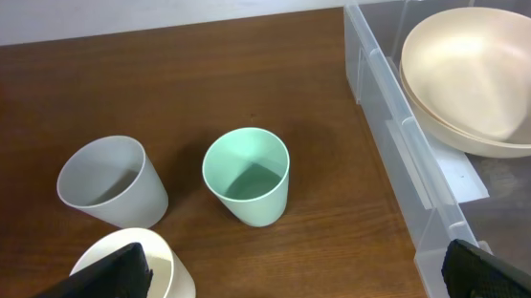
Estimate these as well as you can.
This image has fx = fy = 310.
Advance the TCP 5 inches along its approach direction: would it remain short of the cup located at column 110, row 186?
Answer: Yes.
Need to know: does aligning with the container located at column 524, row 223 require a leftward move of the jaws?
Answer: No.
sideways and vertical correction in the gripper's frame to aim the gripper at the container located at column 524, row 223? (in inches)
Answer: Right 8.9 inches and down 5.1 inches.
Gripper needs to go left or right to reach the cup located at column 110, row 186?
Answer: Left.
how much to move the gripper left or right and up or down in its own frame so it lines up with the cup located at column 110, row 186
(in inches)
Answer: Left 7.9 inches and down 4.3 inches.
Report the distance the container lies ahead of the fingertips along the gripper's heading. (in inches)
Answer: About 6.8 inches.
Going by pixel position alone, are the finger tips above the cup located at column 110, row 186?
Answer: No.
